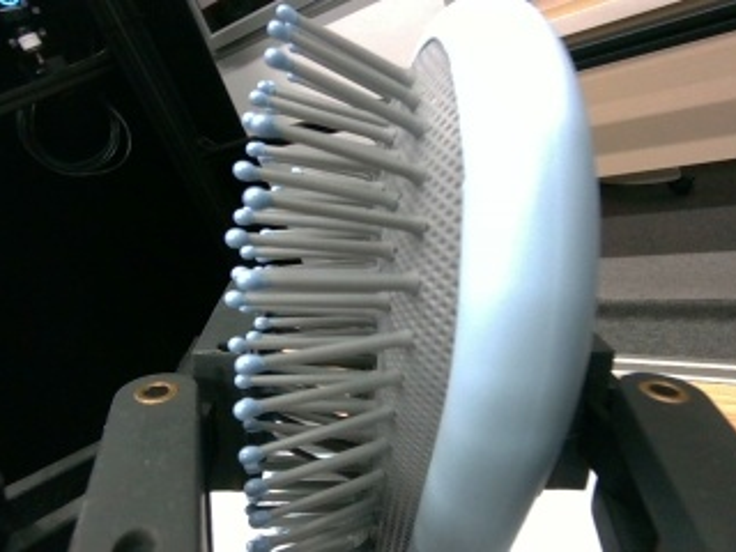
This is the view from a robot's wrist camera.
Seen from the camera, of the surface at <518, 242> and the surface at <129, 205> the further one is the surface at <129, 205>.
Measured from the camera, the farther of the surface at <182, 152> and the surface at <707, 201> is the surface at <707, 201>.
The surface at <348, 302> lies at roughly 0.08 metres from the camera.
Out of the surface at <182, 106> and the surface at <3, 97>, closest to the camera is the surface at <3, 97>.
